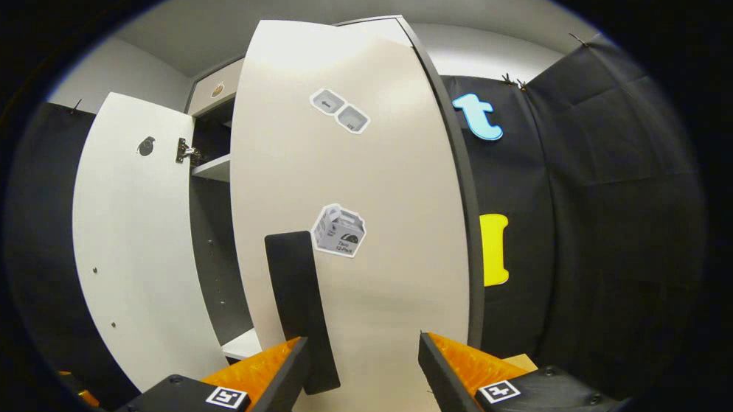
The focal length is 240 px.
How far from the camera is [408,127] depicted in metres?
0.264

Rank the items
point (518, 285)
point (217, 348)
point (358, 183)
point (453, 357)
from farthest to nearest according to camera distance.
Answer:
point (518, 285) > point (217, 348) > point (358, 183) > point (453, 357)

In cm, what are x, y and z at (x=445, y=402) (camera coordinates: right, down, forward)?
(3.8, 10.0, 6.7)

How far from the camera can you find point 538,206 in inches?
31.05

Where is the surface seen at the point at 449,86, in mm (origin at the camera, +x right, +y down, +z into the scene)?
(382, -638, 922)

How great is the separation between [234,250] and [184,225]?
0.175 m

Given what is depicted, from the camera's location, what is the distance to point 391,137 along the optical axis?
0.852 feet

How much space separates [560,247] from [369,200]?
0.946 metres

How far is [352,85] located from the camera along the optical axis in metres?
0.265

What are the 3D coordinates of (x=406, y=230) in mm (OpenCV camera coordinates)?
(43, 29, 248)

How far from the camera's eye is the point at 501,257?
784 millimetres

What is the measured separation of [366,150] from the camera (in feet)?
0.838

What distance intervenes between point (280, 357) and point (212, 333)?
1.299 feet

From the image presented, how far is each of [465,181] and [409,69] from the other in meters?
0.195

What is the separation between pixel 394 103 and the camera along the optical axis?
26.7 centimetres

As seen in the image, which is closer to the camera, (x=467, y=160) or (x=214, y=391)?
(x=214, y=391)

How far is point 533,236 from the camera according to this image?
0.777 meters

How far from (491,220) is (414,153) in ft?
2.296

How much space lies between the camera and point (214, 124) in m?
0.462

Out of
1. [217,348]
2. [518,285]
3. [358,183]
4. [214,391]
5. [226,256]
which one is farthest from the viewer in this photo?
[518,285]

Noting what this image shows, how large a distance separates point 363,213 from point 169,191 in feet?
1.178

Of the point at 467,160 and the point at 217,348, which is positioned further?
the point at 217,348

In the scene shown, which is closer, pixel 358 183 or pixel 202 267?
pixel 358 183
